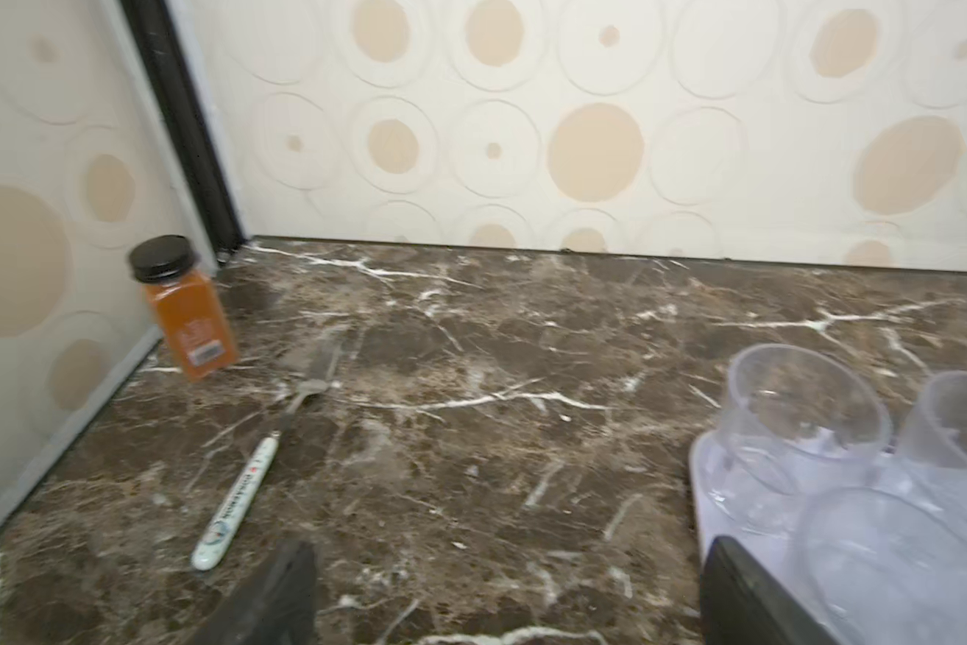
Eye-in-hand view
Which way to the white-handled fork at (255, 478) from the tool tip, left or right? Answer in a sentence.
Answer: The lateral correction needed for the white-handled fork at (255, 478) is to the left.
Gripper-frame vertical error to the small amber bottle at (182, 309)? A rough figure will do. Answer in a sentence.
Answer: The up/down offset of the small amber bottle at (182, 309) from the tool axis, in the tool frame, is 4 in down.
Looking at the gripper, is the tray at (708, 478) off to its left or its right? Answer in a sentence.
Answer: To reach the tray at (708, 478), the hand has to go right.
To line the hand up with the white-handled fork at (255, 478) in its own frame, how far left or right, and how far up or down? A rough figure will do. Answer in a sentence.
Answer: To center the white-handled fork at (255, 478) on the tool axis, the gripper moves 6 in left and 7 in down.
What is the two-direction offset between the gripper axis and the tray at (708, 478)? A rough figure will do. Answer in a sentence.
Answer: To line the gripper up with the tray at (708, 478) in its own frame, it should move 6 in right and 7 in down.
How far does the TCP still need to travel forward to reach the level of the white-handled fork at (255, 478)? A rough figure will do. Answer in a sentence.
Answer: Moving straight along its axis, the tool tip reaches the level of the white-handled fork at (255, 478) after 7 in.
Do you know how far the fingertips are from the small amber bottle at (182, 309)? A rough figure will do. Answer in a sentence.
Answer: The gap from the gripper tips to the small amber bottle at (182, 309) is around 15 in.
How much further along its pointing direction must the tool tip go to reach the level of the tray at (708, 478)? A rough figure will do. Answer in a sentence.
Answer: The gripper's remaining advance to be level with the tray at (708, 478) is 7 in.
